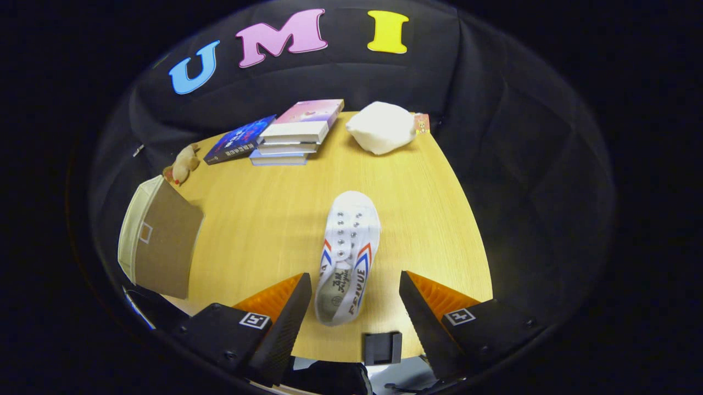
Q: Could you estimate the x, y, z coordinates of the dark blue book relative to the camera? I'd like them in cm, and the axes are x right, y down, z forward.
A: -35.9, -22.7, 43.7
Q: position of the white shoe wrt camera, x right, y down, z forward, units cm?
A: -1.1, 8.1, 22.8
